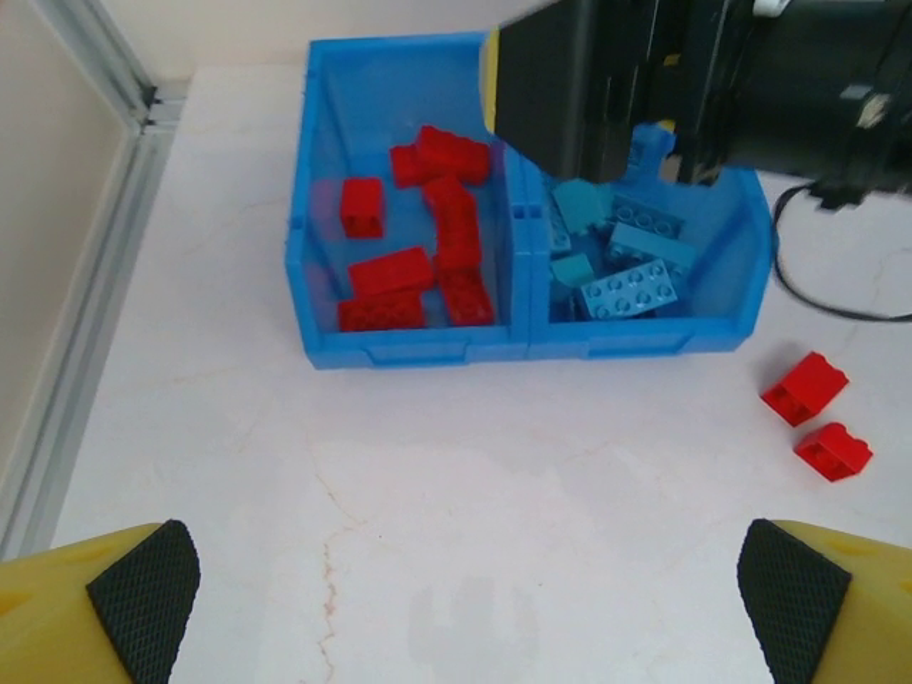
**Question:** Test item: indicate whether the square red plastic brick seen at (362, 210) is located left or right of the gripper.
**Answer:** In the photo, the square red plastic brick seen at (362, 210) is found to the left of the gripper.

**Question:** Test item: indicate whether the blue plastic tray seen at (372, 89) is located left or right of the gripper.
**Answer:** In the photo, the blue plastic tray seen at (372, 89) is found to the left of the gripper.

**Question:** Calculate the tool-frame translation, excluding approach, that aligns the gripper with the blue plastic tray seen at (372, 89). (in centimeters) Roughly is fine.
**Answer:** Aligning the claw with the blue plastic tray seen at (372, 89) in gripper coordinates takes 7 centimeters to the left and 6 centimeters up.

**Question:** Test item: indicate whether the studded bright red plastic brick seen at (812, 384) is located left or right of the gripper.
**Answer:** In the photo, the studded bright red plastic brick seen at (812, 384) is found to the right of the gripper.

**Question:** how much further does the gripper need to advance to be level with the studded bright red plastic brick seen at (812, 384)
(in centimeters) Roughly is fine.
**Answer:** For the fingertips to be even with the studded bright red plastic brick seen at (812, 384), the arm must advance 27 centimeters.

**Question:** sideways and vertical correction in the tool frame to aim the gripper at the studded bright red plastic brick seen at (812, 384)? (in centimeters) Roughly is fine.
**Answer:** To center the studded bright red plastic brick seen at (812, 384) on the tool axis, the gripper moves 24 centimeters to the right and 12 centimeters down.

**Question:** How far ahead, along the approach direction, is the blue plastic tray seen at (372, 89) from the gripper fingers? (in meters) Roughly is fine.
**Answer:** The gripper's remaining advance to be level with the blue plastic tray seen at (372, 89) is 0.43 meters.

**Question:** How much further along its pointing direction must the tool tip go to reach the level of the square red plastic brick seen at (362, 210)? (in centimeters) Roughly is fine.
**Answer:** Ignoring sideways offset, the square red plastic brick seen at (362, 210) is ahead of the fingertips along the approach axis by 39 centimeters.

